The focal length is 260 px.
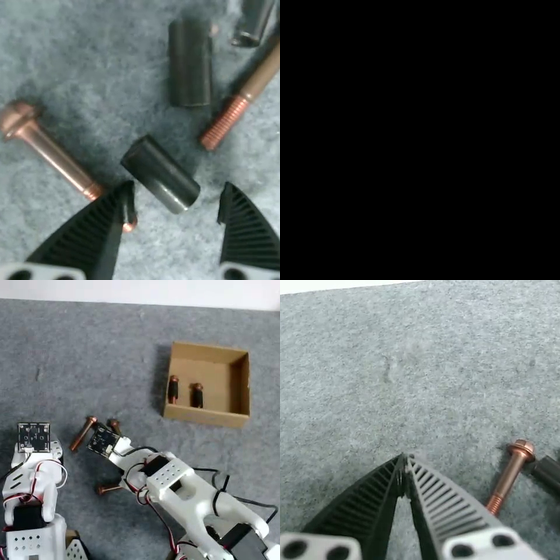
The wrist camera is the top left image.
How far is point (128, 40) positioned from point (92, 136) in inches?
1.74

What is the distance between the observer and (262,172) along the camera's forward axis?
123mm

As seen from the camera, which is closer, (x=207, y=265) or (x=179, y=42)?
(x=179, y=42)

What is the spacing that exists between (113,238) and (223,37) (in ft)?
0.311

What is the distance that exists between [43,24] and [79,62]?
0.020m

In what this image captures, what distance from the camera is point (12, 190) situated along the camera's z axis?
0.392 feet

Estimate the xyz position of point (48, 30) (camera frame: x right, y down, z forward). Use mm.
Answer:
(-38, -45, 111)

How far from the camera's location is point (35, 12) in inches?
4.32

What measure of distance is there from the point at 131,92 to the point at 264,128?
64 millimetres

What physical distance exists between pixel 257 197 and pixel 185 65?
0.239 feet

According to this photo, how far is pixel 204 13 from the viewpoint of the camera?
11.2cm

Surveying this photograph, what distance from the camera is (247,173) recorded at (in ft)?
0.404

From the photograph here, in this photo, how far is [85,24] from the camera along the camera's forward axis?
4.37 inches

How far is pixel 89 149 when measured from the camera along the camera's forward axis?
0.118 meters

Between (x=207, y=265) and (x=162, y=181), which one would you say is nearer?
(x=162, y=181)

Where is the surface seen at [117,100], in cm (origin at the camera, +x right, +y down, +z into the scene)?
(-1.0, -1.7, 11.6)

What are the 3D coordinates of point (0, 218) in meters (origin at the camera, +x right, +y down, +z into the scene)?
(-0.062, 0.035, 0.121)

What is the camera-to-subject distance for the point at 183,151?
12.0 cm

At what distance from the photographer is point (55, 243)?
0.083 m

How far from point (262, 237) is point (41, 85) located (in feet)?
0.339
